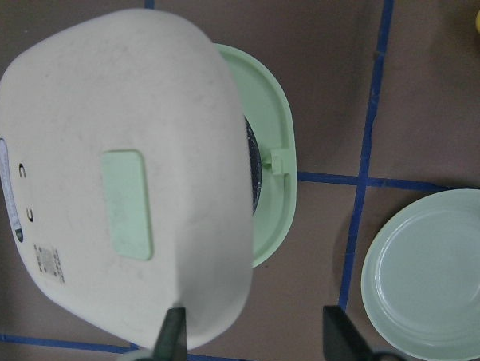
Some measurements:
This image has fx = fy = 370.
what sideways move puts the gripper in line with the green plate located at (420, 277)? Answer in cm. Count right as positive.
+20.5
Report the distance the green plate located at (420, 277) lies ahead of the fingertips along the gripper's heading. Answer in cm.
24.9
Using the camera on my hand, how far up or down is the pale green rectangular button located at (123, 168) from where I point? Answer in cm. Count down as positive.
-6.9
Would lining up on the pale green rectangular button mean heading right? Answer yes or no.
No
